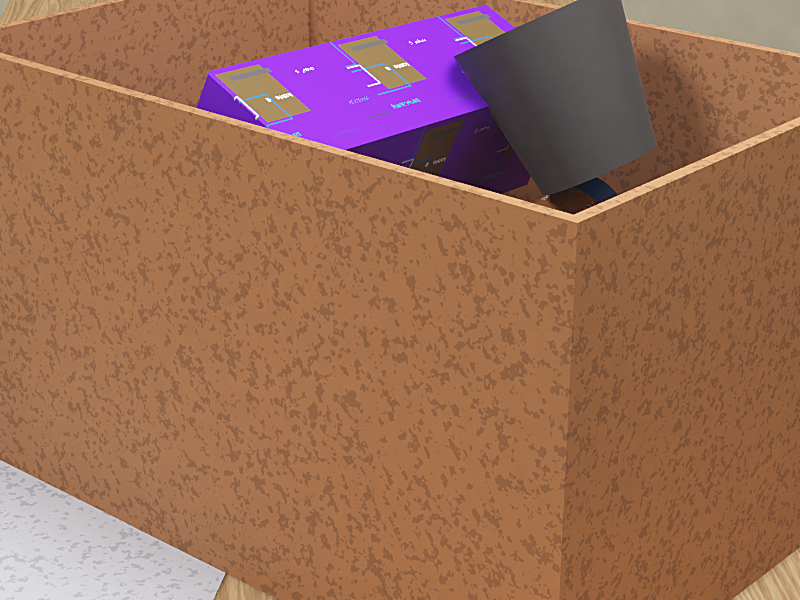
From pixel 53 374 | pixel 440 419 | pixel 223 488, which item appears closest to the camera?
pixel 440 419

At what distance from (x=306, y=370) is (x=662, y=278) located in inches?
6.25

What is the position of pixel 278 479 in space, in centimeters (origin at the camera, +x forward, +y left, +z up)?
(79.4, 5.3, -7.9)

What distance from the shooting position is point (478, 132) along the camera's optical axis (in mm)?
863

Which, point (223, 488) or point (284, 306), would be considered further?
point (223, 488)

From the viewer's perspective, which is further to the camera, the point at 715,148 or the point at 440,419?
the point at 715,148

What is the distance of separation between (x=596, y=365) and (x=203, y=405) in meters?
0.214

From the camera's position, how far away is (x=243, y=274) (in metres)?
0.770

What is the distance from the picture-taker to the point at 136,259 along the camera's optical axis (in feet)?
2.676

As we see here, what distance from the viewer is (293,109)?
79.1 centimetres

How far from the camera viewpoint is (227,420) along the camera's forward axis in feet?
2.644

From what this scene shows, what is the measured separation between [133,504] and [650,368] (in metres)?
0.289

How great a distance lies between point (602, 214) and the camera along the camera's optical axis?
0.653m

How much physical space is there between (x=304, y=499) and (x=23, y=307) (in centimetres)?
19.3

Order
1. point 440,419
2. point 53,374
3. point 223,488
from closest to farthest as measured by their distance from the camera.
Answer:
point 440,419 < point 223,488 < point 53,374

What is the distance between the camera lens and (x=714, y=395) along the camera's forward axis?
0.757m

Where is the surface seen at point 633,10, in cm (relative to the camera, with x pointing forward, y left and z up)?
(327.1, -42.3, 52.4)

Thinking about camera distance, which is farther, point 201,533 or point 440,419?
point 201,533

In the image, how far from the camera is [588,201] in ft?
2.870

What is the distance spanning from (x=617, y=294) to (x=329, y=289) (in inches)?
4.97

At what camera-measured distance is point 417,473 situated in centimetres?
73.4

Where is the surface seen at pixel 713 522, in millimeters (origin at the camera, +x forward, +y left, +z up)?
(787, -137, -97)
